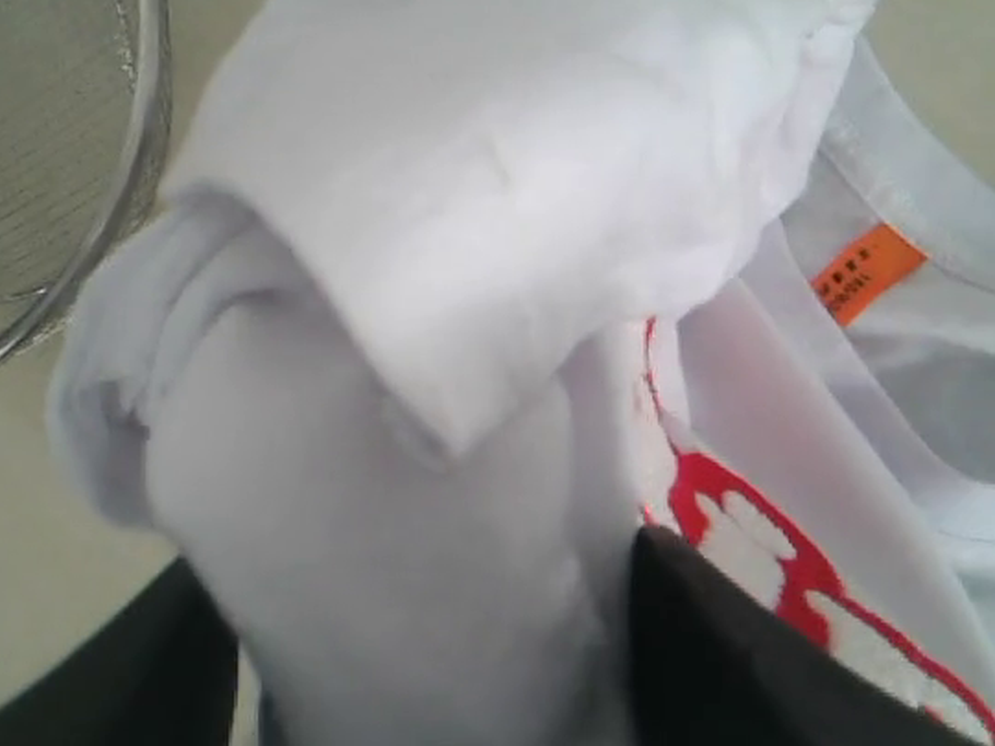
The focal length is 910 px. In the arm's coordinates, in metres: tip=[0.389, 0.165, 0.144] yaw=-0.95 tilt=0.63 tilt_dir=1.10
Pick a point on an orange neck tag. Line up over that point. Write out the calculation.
Orange neck tag: pixel (866, 273)
Going straight down, the gripper lands at: (579, 574)
Error right in the image: about 0.080 m
Error up in the image: about 0.082 m
Image right, in the arm's axes = (cos(yaw), sin(yaw)) = (cos(-0.95), sin(-0.95)) = (0.582, -0.813)
Image up, in the arm's axes = (-sin(yaw), cos(yaw)) = (0.813, 0.582)
Move = error right * image right + error up * image up = 0.080 * (0.582, -0.813) + 0.082 * (0.813, 0.582) = (0.113, -0.017) m
Target = tip + move = (0.389, 0.165) + (0.113, -0.017) = (0.502, 0.148) m
Length of the move = sqrt(0.113^2 + (-0.017)^2) = 0.114 m
Lined up before the move (within 0.02 m)? 0.114 >= 0.02, so no
